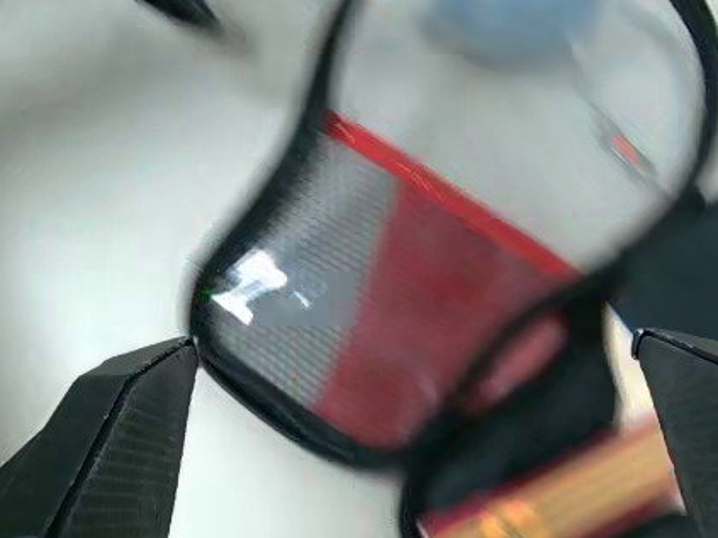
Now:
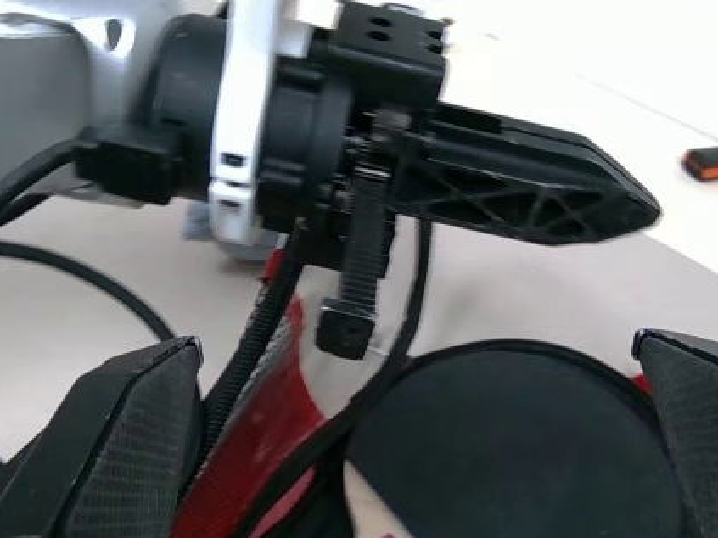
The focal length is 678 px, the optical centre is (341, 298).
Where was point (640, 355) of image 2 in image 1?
on the gripper
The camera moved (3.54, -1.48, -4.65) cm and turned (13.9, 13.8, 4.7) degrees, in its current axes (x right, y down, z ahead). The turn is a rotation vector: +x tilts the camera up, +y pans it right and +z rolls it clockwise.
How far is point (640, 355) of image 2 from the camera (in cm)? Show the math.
Same point in image 1: it moves with the camera, so can't triangulate
Depth ≈ 10.7 cm
